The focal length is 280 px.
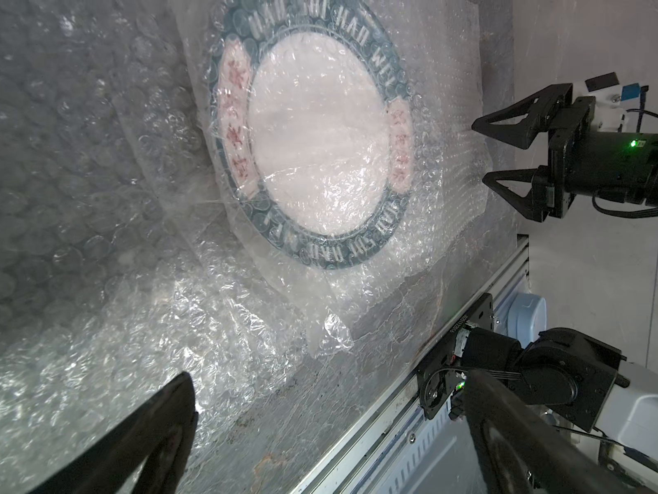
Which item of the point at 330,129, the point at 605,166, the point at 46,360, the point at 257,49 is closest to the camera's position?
the point at 46,360

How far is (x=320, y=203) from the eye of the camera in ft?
0.67

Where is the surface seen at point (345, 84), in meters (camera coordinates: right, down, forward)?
(0.013, -0.118, 0.210)

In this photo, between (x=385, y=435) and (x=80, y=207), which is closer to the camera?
(x=80, y=207)

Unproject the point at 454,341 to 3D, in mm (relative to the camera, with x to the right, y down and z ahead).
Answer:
(162, 114, 358)

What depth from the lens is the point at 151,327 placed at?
0.14 m

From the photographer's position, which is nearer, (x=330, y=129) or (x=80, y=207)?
(x=80, y=207)

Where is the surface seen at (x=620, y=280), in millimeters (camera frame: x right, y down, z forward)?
(524, 56, 490)

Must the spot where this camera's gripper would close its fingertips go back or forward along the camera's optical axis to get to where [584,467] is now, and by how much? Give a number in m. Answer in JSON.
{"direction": "back", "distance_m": 0.038}

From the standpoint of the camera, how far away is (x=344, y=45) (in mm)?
207

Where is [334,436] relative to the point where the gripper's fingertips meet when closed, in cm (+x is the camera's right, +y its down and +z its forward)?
(0.4, 10.4, 14.4)

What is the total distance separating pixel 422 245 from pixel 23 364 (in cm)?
29.7

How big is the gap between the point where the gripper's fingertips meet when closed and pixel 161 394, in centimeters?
5.3

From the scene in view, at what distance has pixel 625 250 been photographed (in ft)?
1.55

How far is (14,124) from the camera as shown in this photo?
0.11 meters

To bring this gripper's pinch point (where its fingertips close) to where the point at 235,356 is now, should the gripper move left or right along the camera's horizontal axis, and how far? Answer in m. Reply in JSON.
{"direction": "left", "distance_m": 0.059}

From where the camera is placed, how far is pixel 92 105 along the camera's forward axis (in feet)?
0.40

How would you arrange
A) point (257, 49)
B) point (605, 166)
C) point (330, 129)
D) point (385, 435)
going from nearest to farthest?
point (257, 49) < point (330, 129) < point (605, 166) < point (385, 435)

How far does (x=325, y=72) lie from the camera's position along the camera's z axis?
0.648 ft

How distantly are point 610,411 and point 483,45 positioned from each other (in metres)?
0.42

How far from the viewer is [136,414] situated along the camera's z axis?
7.5 cm

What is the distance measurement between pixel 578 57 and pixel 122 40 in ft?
2.02

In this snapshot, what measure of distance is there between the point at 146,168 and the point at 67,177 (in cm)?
2.9

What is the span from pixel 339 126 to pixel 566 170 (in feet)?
0.73

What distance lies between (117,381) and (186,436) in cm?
7.0

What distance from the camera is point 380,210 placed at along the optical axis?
24.8cm
